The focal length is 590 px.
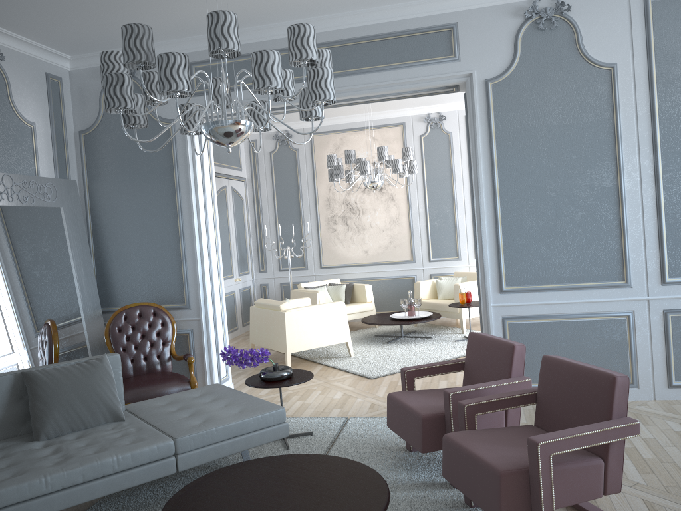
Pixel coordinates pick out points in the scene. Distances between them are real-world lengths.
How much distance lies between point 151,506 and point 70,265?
7.08 ft

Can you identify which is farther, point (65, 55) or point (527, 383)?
point (65, 55)

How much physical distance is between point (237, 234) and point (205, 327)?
337 cm

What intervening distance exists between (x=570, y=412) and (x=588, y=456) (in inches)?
8.6

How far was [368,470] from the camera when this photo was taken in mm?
2479

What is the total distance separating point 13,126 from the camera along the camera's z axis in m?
4.02

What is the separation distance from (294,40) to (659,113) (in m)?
2.63

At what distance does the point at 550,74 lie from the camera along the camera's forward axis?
3.86 m

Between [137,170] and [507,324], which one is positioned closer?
[507,324]

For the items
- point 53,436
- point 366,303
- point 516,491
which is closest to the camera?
point 516,491

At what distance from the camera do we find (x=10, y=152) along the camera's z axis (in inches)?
156

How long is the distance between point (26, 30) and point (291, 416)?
315cm

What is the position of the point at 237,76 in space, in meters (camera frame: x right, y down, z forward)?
(-0.44, -0.72, 2.52)

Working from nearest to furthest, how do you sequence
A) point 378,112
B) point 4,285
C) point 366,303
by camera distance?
point 4,285
point 366,303
point 378,112

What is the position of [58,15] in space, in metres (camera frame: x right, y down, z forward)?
(-1.79, -1.46, 3.74)

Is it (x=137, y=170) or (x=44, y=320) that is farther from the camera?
(x=137, y=170)

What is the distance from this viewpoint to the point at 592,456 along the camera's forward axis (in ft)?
7.28

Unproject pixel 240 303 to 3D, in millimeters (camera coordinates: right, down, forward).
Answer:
(-1306, 763, 7693)

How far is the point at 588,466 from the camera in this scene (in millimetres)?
2186

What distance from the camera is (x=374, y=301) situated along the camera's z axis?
7.88 meters

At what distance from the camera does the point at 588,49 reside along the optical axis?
381 cm

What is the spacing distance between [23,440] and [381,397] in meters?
2.38

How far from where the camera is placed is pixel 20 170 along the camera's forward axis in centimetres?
405
